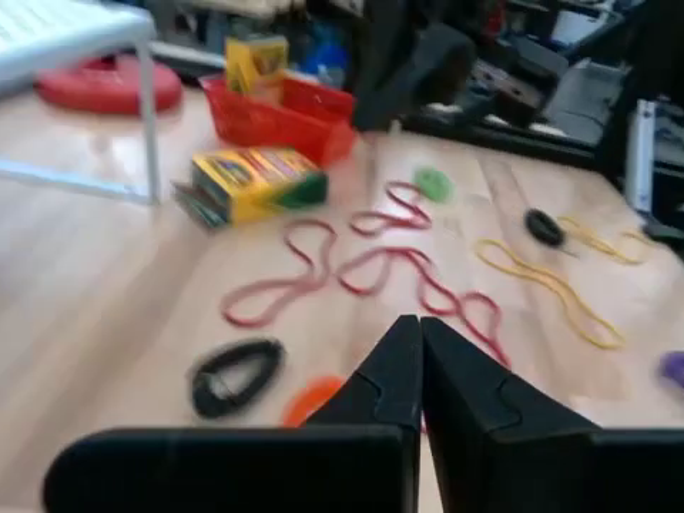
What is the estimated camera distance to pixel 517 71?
0.918 feet

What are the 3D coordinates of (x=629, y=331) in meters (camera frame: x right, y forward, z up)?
(0.224, 0.341, -0.058)

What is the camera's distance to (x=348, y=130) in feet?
1.59

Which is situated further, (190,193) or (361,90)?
(190,193)

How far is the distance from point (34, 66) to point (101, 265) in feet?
0.43

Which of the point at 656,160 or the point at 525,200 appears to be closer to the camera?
the point at 525,200

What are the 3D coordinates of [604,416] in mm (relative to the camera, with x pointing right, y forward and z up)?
(160, 267, -98)

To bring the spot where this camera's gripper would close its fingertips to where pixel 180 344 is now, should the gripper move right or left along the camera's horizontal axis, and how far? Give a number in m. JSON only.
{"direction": "left", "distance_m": 0.110}

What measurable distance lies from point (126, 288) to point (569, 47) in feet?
1.88

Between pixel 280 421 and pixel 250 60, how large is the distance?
14.59 inches

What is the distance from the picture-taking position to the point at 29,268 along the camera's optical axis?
0.30 metres

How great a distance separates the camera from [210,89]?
18.64 inches

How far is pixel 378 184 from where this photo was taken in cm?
48.4

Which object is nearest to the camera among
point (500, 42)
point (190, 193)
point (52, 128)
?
point (500, 42)

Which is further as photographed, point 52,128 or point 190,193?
point 52,128

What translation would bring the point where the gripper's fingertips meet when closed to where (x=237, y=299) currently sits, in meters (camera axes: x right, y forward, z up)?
(-0.086, 0.198, -0.008)

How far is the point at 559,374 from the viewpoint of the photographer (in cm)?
29.1

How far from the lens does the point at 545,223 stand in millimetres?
454

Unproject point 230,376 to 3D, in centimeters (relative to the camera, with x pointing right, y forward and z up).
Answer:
(-6.0, 25.4, -6.5)

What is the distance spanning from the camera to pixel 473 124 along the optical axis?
2.073 ft

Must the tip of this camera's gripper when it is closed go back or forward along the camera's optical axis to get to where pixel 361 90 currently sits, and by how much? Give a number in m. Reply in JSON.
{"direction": "forward", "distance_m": 0.169}

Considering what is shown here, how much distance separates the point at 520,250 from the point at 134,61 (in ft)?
1.71

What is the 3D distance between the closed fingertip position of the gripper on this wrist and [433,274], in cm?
26.1

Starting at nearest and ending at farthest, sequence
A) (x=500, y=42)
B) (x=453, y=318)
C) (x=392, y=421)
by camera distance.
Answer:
(x=392, y=421) → (x=500, y=42) → (x=453, y=318)

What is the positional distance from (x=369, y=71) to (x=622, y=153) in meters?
0.50

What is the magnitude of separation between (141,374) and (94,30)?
0.19m

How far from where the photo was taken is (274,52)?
1.637ft
